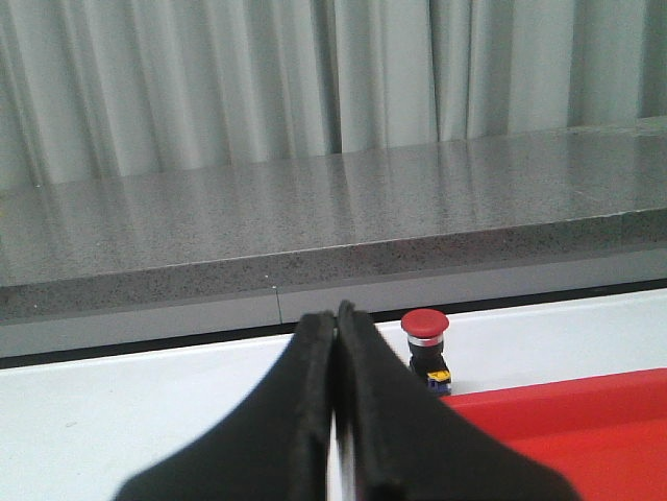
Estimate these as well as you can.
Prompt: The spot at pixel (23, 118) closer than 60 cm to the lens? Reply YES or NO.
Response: NO

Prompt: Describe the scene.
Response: A small dark jar with a red lid stands on a white surface, next to a bright red area at the lower right. Behind it are a speckled grey slab and a pale grey curtain. Dark, blurry gripper fingers reach in from the bottom.

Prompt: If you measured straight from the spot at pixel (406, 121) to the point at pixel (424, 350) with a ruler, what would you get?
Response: 78.9 cm

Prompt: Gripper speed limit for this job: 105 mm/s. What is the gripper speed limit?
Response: The gripper speed limit is 105 mm/s.

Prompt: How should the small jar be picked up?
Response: Grip its sides gently, keeping it upright.

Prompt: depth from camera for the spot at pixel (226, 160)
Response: 115.7 cm

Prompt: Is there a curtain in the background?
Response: Yes, a pale grey curtain hangs along the back.

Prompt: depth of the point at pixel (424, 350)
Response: 41.4 cm

